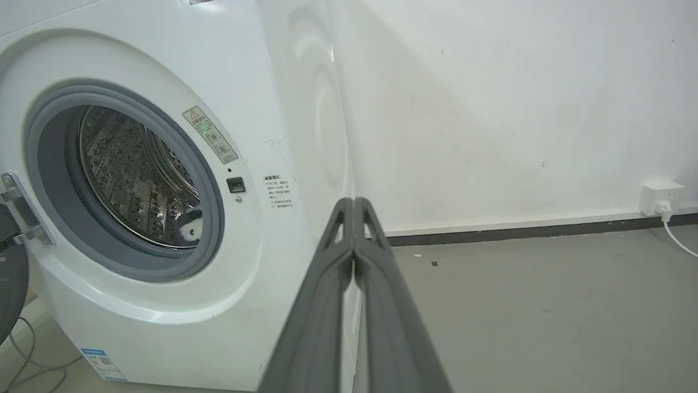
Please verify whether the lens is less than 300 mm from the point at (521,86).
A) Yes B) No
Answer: B
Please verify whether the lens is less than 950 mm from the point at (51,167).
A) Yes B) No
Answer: A
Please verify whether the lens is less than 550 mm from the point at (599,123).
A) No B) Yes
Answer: A
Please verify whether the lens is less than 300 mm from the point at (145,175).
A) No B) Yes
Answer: A
